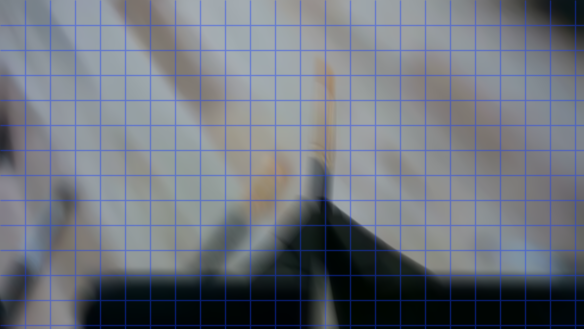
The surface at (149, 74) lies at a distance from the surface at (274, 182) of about 131 mm.
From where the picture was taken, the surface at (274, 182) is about 186 mm away.
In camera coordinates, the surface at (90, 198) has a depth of 198 mm.
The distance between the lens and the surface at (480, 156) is 175 mm.
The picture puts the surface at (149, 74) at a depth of 223 mm.
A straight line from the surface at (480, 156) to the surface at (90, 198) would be 251 mm long.
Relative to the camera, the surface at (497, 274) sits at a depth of 156 mm.
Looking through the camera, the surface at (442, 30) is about 204 mm away.
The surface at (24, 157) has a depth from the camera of 214 mm.
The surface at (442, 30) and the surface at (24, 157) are 313 mm apart.
